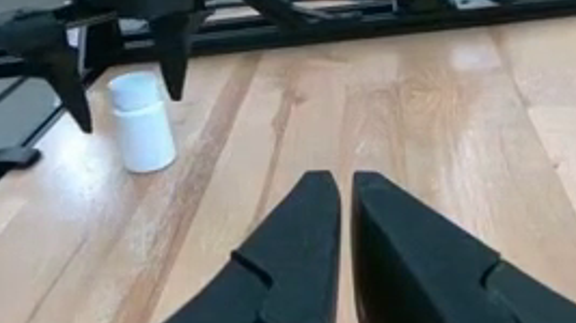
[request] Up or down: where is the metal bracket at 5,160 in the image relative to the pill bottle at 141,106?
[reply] down
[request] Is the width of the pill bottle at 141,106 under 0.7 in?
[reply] no
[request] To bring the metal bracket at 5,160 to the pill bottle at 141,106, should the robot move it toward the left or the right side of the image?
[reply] right
